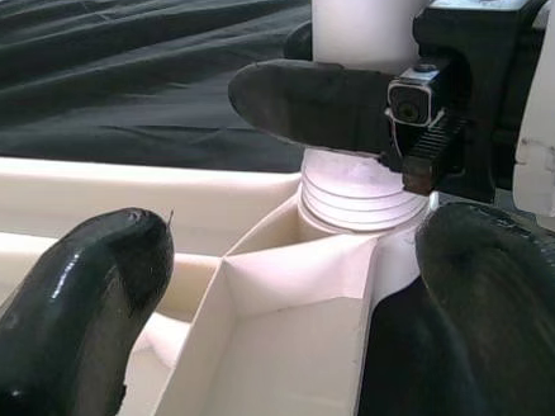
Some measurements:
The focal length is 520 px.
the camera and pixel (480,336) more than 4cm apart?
yes

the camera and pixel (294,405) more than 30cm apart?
no

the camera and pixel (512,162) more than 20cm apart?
no

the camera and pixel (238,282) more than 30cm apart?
no

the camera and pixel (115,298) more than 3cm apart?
yes

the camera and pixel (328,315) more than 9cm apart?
yes

